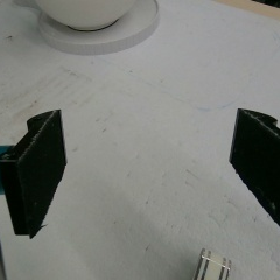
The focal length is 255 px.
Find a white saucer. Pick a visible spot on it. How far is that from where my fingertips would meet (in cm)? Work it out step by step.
Where the fingertips would meet: at (148, 154), depth ~ 11.2 cm
White saucer: at (138, 29), depth ~ 31.7 cm
Forward = object depth - fingertip depth = 31.7 - 11.2 = 20.5 cm
Right of the fingertips ~ 0.4 cm
Down from the fingertips ~ -14.4 cm
Straight-line distance = sqrt(forward**2 + right**2 + down**2) = sqrt(20.5**2 + 0.4**2 + (-14.4)**2) = 25.1 cm
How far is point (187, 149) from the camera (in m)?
0.219
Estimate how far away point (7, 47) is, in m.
0.334
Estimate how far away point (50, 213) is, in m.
0.192
